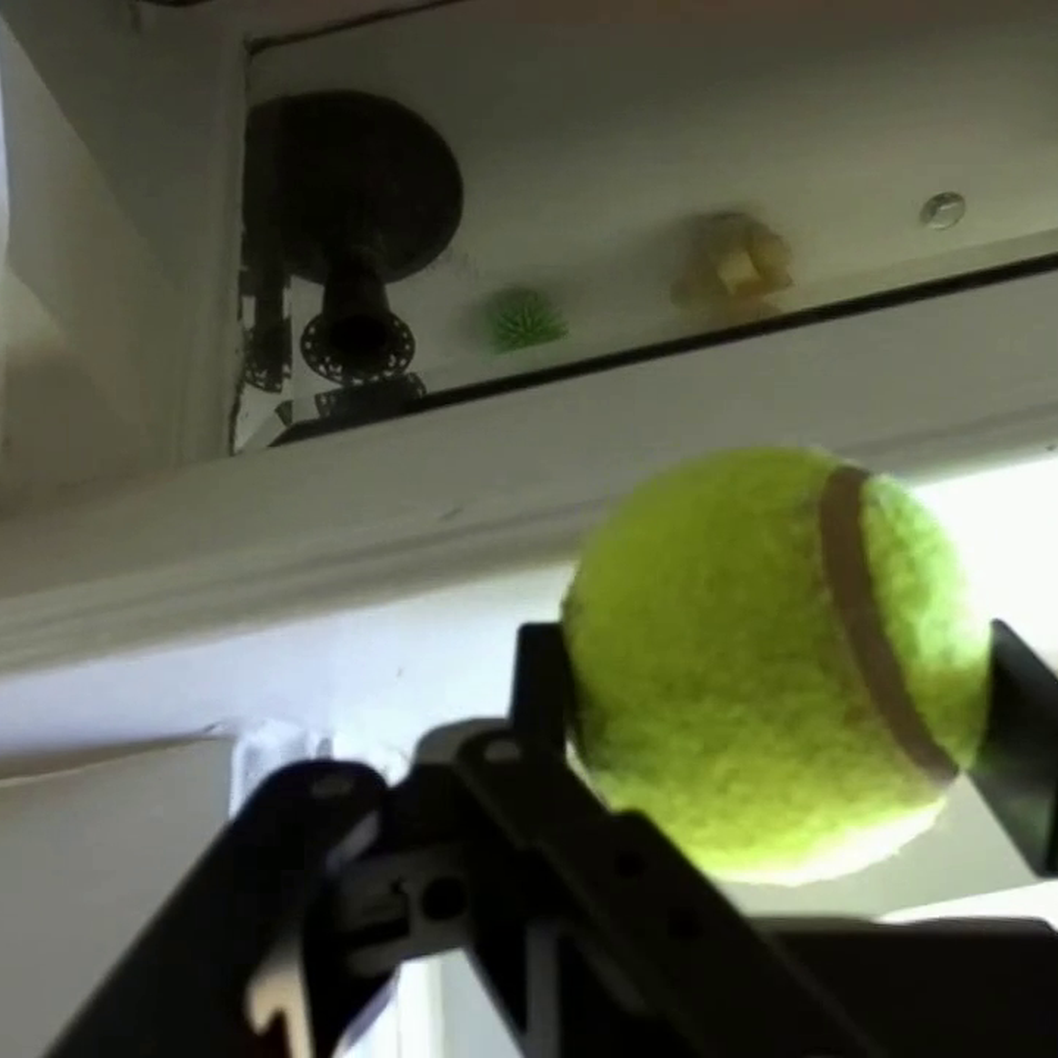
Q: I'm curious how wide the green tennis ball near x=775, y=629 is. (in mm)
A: around 55 millimetres
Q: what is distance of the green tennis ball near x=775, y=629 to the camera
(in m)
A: around 0.135 metres
